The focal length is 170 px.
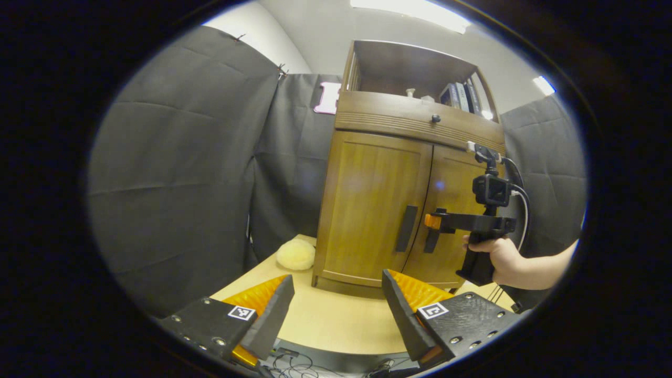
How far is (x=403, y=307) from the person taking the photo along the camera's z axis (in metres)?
0.07

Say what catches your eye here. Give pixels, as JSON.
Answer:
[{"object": "pale table", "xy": [336, 320]}, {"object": "pale round plush", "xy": [295, 255]}]
